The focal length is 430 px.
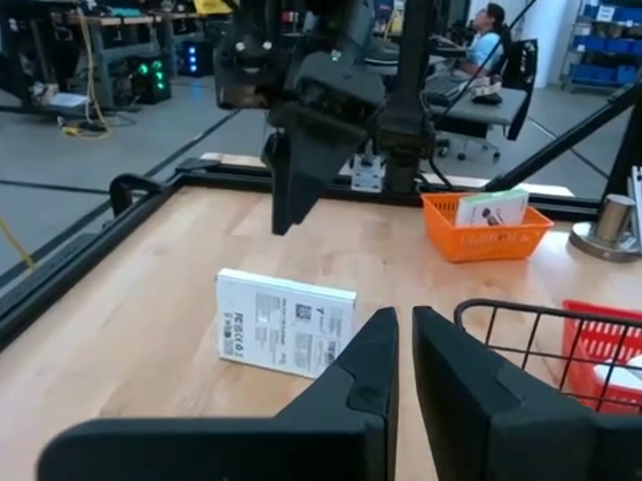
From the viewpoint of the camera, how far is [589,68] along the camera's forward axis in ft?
15.344

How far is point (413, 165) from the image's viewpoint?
0.700 meters

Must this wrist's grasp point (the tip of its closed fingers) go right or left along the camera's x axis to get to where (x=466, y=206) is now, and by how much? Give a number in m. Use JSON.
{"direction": "right", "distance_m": 0.160}

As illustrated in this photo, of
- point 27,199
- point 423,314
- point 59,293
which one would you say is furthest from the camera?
point 27,199

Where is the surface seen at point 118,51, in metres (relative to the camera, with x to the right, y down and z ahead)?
(-1.837, -1.728, 4.123)

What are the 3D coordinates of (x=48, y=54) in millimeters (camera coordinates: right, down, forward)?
(-2211, -1525, 3738)

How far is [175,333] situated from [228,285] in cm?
9.8

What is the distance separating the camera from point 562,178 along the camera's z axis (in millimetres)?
3128

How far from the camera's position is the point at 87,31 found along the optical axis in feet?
12.204

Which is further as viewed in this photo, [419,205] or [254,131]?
[254,131]

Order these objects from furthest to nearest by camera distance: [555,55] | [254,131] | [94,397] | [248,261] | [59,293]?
[555,55]
[254,131]
[248,261]
[59,293]
[94,397]

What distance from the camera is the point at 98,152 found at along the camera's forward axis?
11.069 feet

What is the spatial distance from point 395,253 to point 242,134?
349.1 cm

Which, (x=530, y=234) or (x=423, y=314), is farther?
(x=530, y=234)

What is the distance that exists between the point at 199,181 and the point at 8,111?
4.306 metres

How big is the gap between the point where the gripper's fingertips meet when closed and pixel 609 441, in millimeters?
75

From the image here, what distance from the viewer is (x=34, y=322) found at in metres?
0.428

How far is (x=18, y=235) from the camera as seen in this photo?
2.283 metres

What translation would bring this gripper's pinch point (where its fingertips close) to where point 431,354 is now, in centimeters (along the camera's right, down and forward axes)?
(0.1, 0.2, -2.5)

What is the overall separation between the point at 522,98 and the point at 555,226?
83.4 cm

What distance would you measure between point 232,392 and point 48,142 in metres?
3.855

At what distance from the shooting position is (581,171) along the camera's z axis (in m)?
3.269

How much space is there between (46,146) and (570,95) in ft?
17.645

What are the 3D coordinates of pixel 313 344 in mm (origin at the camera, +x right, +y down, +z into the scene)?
(-5, 86, 362)

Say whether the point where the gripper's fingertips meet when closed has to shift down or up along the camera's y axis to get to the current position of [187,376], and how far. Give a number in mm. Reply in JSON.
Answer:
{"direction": "down", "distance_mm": 95}

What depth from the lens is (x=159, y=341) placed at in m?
0.411

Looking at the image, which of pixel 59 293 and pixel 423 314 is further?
pixel 59 293
